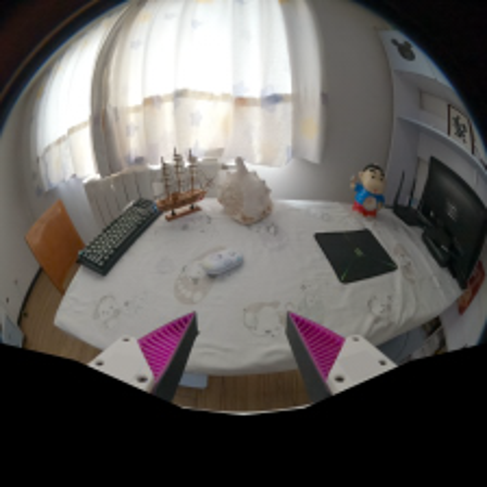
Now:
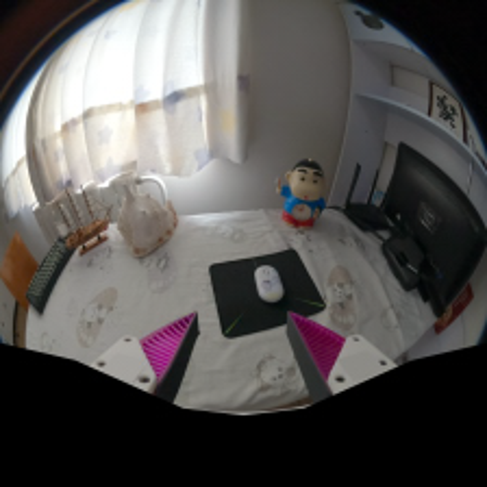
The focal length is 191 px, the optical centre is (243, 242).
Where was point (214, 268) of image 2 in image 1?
[318, 235]
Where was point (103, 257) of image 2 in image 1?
[201, 223]
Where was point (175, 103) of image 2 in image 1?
[274, 103]
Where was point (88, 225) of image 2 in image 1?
[187, 190]
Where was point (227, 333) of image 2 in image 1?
[342, 279]
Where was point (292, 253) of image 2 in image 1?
[367, 232]
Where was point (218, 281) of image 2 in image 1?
[324, 244]
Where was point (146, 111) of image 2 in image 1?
[245, 105]
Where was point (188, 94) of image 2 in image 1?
[285, 99]
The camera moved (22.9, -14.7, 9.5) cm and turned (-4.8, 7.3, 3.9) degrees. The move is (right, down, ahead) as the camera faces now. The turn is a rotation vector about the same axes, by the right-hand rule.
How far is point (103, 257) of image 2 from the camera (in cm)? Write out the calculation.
In image 1: (201, 223)
Lens distortion: too large to triangulate
Depth ≈ 47.7 cm
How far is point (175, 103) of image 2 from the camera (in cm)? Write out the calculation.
In image 1: (274, 103)
Lens distortion: too large to triangulate
Depth ≈ 45.5 cm
